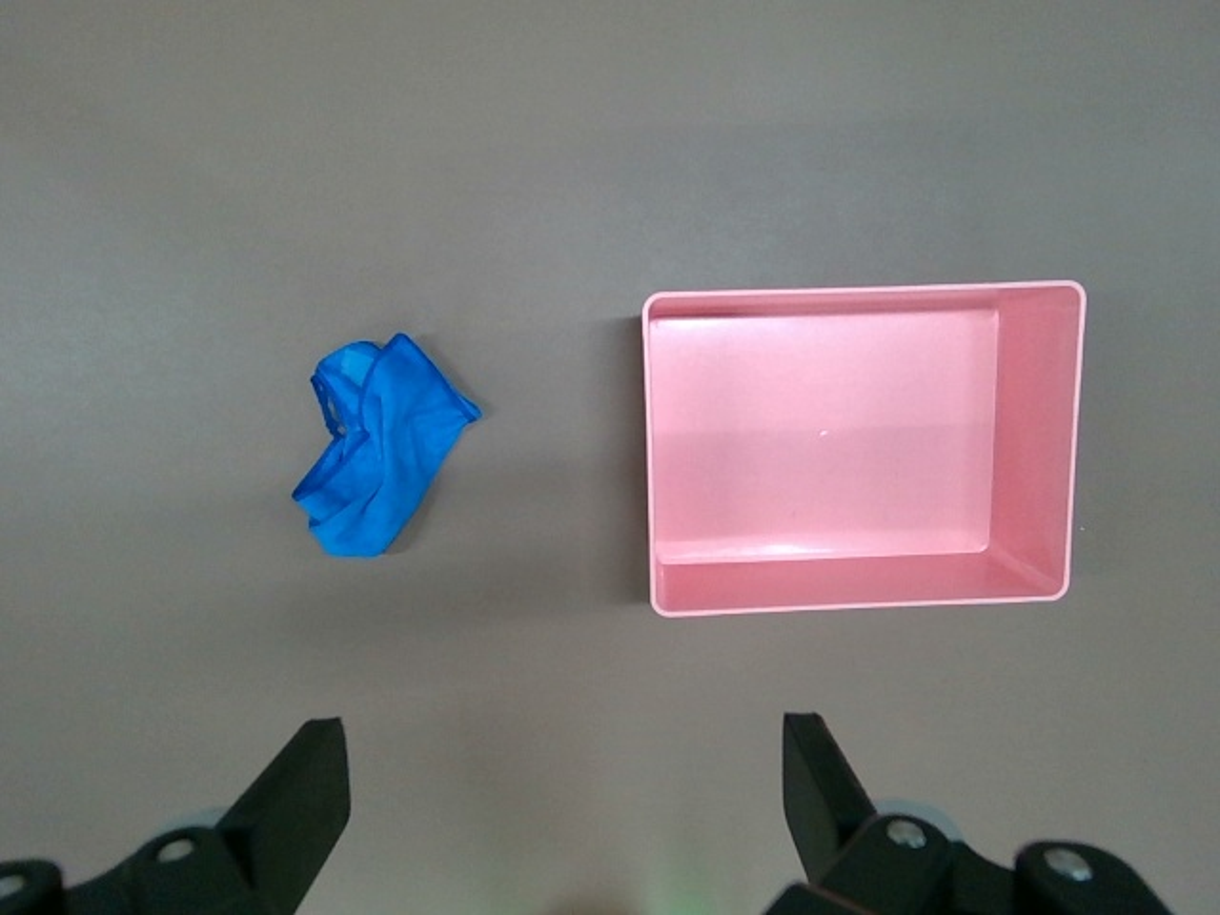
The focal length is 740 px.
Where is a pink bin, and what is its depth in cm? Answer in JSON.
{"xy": [862, 447], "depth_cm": 63.3}
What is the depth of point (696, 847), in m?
0.691
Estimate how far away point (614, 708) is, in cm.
67.0
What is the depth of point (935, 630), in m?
0.660
